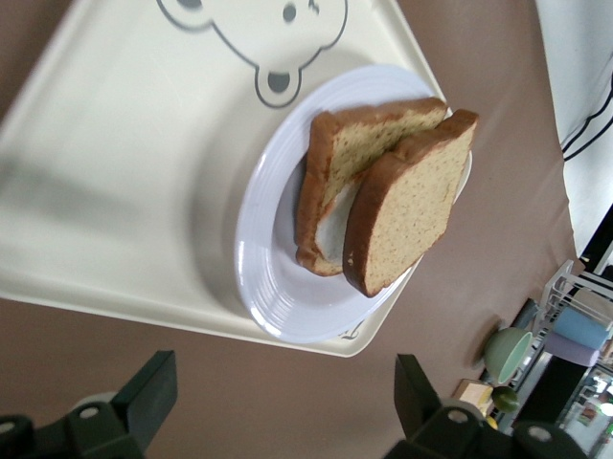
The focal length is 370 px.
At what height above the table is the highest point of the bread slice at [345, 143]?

Approx. 1.9 inches

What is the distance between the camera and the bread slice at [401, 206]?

Approx. 10.1 inches

